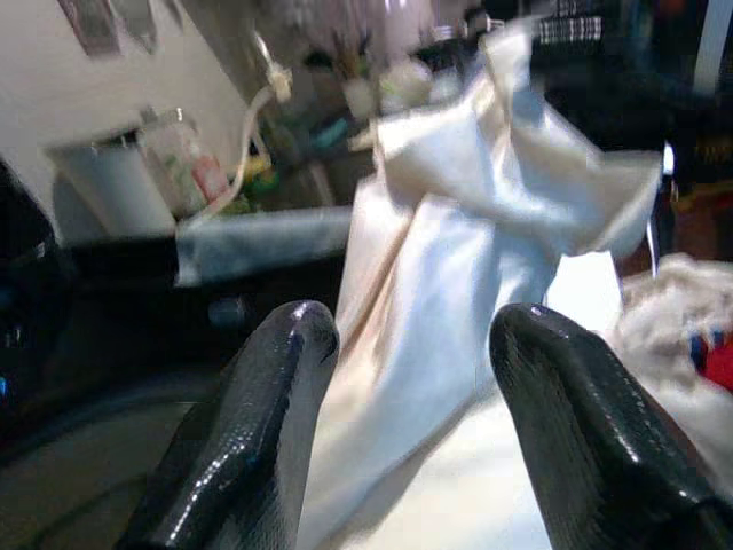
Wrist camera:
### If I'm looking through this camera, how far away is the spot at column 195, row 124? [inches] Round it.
42 in, roughly.

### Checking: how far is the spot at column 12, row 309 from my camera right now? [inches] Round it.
Roughly 16 in from the viewpoint.

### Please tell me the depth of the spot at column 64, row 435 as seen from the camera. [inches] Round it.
18 in or so.

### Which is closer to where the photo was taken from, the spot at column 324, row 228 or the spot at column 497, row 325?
The spot at column 497, row 325 is the nearer one.

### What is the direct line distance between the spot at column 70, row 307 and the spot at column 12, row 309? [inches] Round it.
That's roughly 2 in.

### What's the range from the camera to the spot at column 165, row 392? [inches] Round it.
The spot at column 165, row 392 sits about 18 in away.

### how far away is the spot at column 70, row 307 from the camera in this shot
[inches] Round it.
17 in from the camera.

